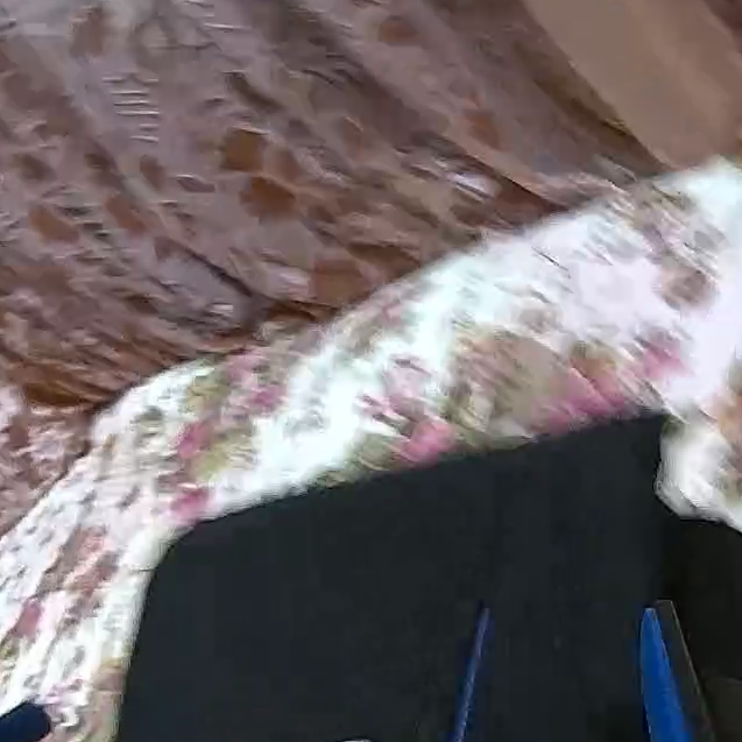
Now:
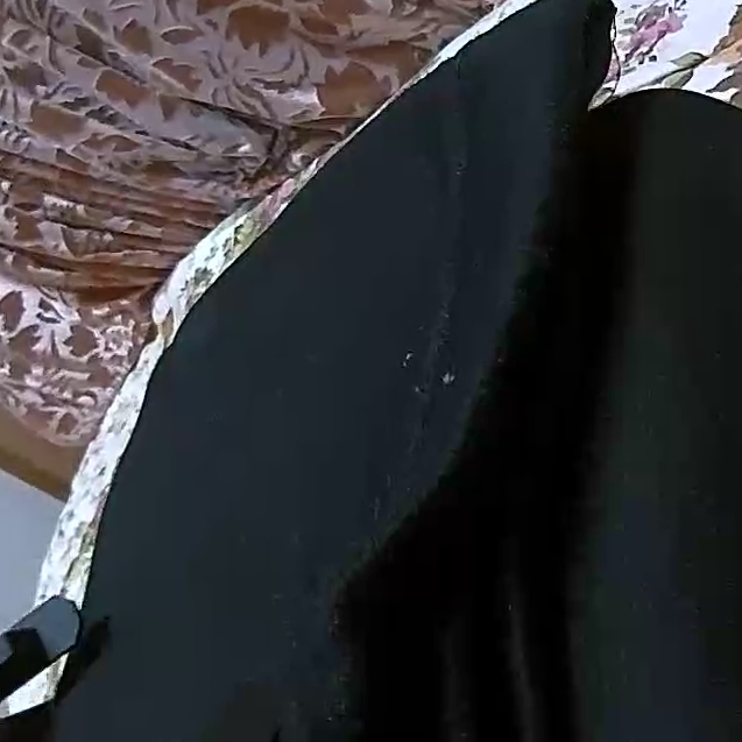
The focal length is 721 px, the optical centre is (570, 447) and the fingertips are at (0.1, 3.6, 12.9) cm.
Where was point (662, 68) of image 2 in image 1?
[666, 411]
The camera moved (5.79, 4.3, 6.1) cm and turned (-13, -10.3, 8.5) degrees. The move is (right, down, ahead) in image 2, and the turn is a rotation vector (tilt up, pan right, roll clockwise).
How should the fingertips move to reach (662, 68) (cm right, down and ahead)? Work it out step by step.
Match in image 1: (666, 411)
Lens distortion: too large to triangulate
Estimated depth ≈ 24.2 cm
Right of the camera ≈ 3.4 cm
Down from the camera ≈ -14.2 cm
Offset = (right, down, depth) - fingertips = (3.4, -14.2, 24.2) - (0.1, 3.6, 12.9) = (3.3, -17.8, 11.3) cm
Is that point where the fingertips would close? no
